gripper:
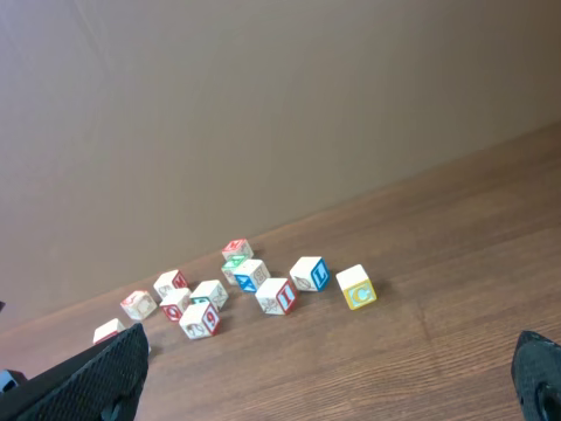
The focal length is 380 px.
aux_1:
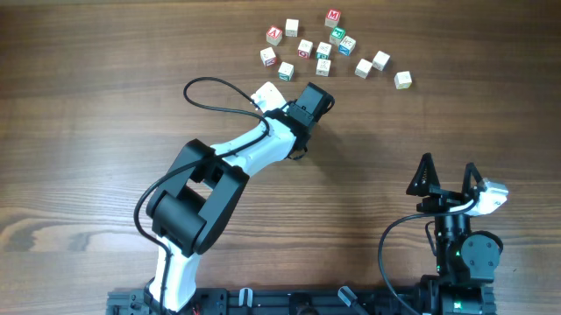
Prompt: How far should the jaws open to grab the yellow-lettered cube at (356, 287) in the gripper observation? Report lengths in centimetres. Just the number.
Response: 3.2

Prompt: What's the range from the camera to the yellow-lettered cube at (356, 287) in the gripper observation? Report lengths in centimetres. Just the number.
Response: 38.2

